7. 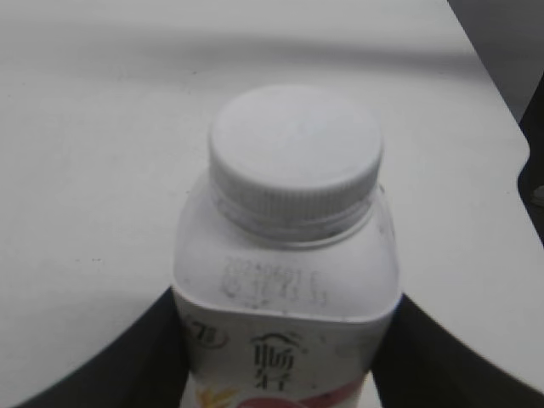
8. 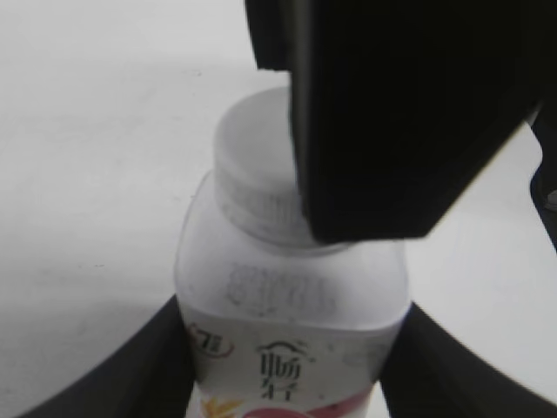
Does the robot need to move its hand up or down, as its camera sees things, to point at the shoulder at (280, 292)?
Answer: Up
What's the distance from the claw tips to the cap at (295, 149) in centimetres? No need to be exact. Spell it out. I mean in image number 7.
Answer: Six centimetres
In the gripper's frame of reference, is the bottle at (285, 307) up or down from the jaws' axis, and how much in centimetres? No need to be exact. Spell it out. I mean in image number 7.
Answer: Up by two centimetres
